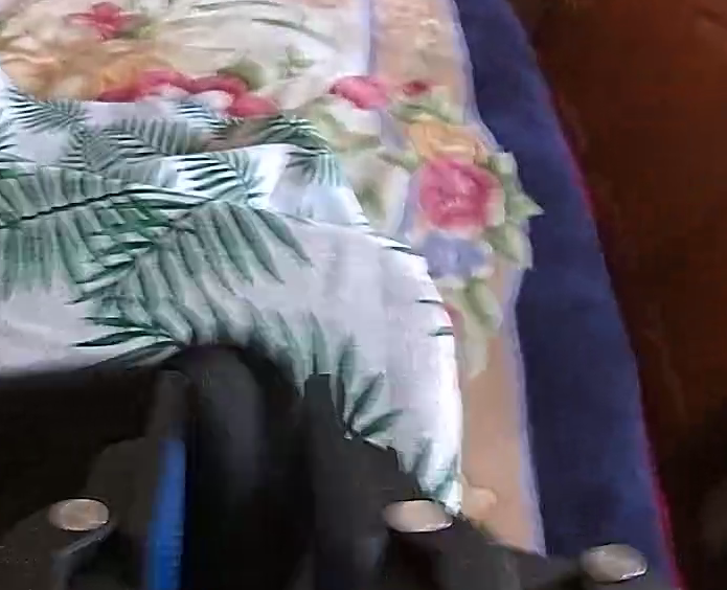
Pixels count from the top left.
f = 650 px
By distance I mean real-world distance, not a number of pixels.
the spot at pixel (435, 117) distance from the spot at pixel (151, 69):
33 cm
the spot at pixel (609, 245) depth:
140 cm
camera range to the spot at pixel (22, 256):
16 cm
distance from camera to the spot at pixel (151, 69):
64 cm
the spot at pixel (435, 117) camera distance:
74 cm
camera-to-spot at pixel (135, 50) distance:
66 cm
